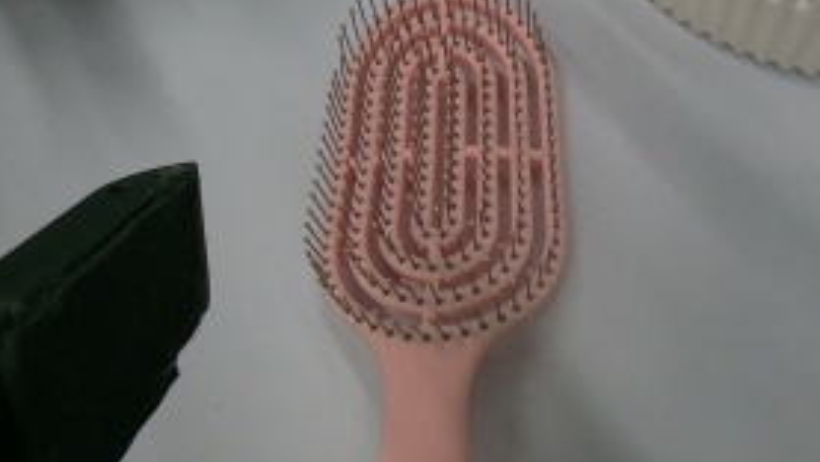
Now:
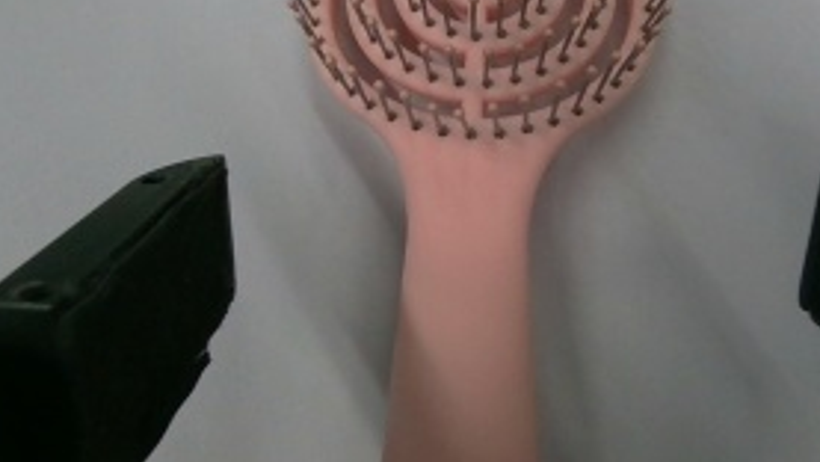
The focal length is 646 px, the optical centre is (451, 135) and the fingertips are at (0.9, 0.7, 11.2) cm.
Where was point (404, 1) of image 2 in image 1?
[385, 248]
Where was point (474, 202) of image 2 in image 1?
[428, 387]
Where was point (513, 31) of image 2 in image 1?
[458, 263]
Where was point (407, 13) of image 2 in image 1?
[387, 255]
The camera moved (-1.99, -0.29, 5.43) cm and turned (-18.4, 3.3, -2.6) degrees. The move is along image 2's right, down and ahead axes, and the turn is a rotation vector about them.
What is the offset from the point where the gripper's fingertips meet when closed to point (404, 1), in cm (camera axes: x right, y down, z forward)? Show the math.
Same point in image 1: (385, 248)
Lens distortion: small
Without the rotation = (385, 248) rotated by (18.4, -3.3, 2.6) degrees = (347, 35)
Shift in x = 347 - 404 = -57 px
Pixels from centre = 347 - 451 = -104 px
Depth = (focal length * move right - pixels from centre * move ahead) / shift = (646 * (-1.99) - (-104) * 5.43) / (-57) = (-1285.54 - (-564.72)) / (-57) = -720.82 / (-57) = 12.6 cm
Right of the camera = (x - centre x) * depth / focal length = (404 - 451) * 12.6 / 646 = -0.9 cm
Down from the camera = (y - centre y) * depth / focal length = (1 - 135) * 12.6 / 646 = -2.6 cm
From the fingertips = (right, down, depth) - fingertips = (-0.9, -2.6, 12.6) - (0.9, 0.7, 11.2) = (-1.8, -3.3, 1.4) cm
Is that point where the fingertips would close? no
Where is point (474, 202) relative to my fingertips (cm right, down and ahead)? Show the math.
Same point in image 1: (428, 387)
Lens distortion: small
Without the rotation = (428, 387) rotated by (18.4, -3.3, 2.6) degrees = (387, 166)
Shift in x = 387 - 474 = -87 px
Pixels from centre = 387 - 451 = -64 px
Depth = (focal length * move right - pixels from centre * move ahead) / shift = (646 * (-1.99) - (-64) * 5.43) / (-87) = (-1285.54 - (-347.52)) / (-87) = -938.02 / (-87) = 10.8 cm
Right of the camera = (x - centre x) * depth / focal length = (474 - 451) * 10.8 / 646 = 0.4 cm
Down from the camera = (y - centre y) * depth / focal length = (202 - 135) * 10.8 / 646 = 1.1 cm
From the fingertips = (right, down, depth) - fingertips = (0.4, 1.1, 10.8) - (0.9, 0.7, 11.2) = (-0.5, 0.4, -0.4) cm
Is that point where the fingertips would close? yes
